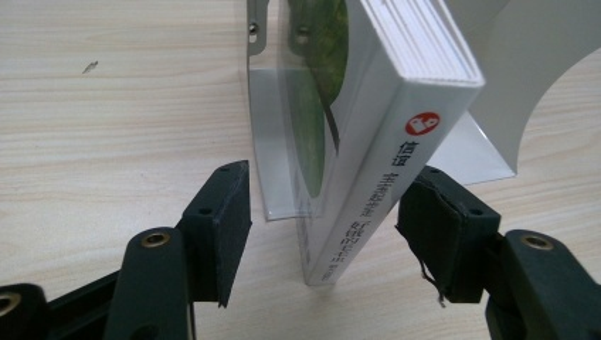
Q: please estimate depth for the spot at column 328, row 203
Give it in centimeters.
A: approx. 10.6 centimeters
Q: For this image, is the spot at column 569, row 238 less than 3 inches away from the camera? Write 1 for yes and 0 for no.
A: 0
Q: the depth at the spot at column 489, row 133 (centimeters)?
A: approx. 23.0 centimeters
